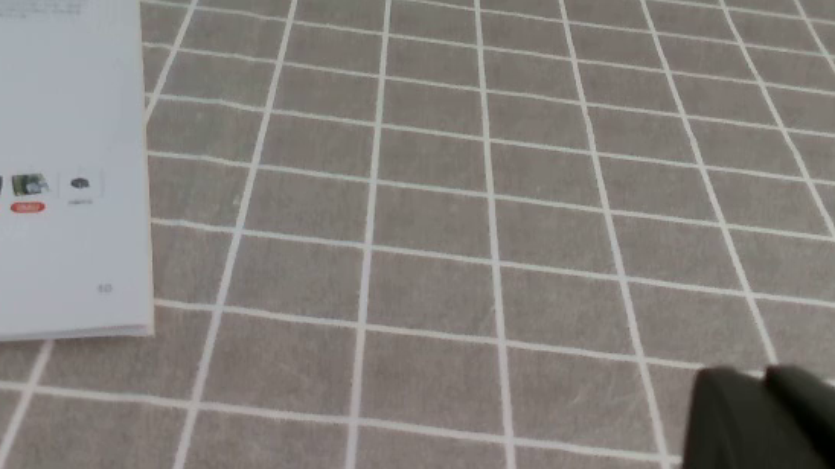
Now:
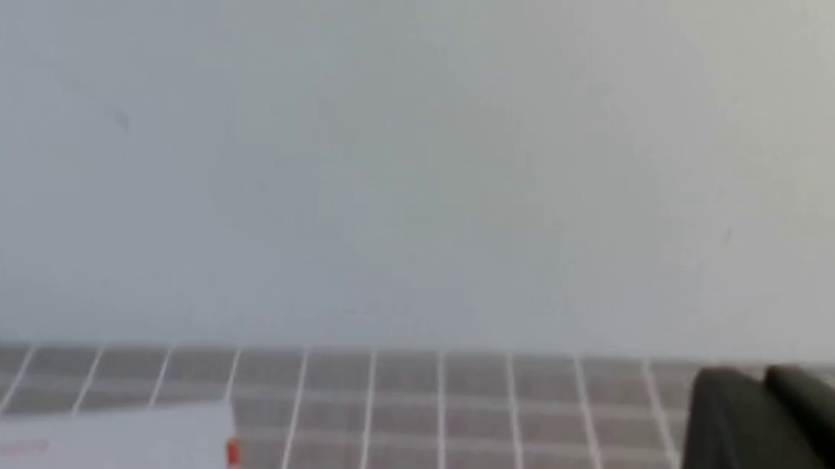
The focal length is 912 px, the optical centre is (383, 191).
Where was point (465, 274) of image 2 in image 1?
out of view
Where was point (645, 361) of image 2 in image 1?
out of view
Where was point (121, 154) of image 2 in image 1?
out of view
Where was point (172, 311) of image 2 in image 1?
out of view
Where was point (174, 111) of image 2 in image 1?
out of view
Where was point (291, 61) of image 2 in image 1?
out of view
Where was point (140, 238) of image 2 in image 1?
out of view
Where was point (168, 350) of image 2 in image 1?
out of view
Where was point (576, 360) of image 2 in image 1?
out of view
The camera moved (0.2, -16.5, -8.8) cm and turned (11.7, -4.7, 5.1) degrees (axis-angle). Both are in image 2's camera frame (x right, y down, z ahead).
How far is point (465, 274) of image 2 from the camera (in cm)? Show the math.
Same point in image 1: out of view, so can't triangulate
Depth by eye ≈ 63.6 cm
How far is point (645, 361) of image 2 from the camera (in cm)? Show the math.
Same point in image 1: out of view, so can't triangulate
Depth by eye ≈ 65.8 cm
